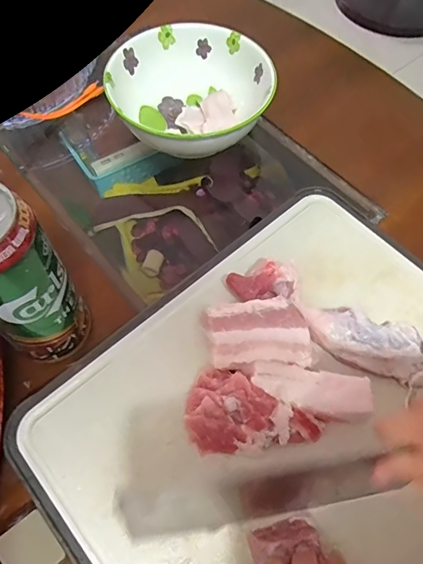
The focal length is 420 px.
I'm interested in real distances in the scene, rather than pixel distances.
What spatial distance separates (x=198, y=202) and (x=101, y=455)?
349mm

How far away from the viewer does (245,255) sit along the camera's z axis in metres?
0.396

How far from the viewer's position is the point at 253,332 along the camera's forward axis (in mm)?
324

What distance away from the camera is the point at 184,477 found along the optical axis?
0.308 m

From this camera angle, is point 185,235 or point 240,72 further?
point 185,235

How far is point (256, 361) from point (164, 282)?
242 millimetres

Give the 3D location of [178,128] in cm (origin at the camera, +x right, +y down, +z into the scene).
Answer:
(-3.7, -17.4, 48.1)

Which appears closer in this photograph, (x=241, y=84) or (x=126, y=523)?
(x=126, y=523)

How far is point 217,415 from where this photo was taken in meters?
0.310

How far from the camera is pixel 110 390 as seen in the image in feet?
1.115

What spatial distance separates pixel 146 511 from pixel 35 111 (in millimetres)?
429

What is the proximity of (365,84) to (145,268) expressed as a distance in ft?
1.162

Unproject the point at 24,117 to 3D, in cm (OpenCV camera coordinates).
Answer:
(-21.0, -18.5, 47.7)

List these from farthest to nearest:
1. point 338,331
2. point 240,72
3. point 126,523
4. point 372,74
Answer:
point 372,74, point 240,72, point 338,331, point 126,523

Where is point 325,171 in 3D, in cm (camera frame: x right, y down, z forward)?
(12.8, -12.4, 47.3)

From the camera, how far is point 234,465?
1.015ft

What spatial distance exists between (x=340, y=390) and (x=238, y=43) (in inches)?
15.52

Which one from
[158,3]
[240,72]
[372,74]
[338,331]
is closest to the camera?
[338,331]

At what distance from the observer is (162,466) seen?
1.024ft

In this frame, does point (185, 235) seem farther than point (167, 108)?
Yes

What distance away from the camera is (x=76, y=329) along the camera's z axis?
33.8 cm

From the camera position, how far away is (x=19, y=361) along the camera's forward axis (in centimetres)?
35.0

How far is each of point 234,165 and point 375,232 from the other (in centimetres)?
28.3
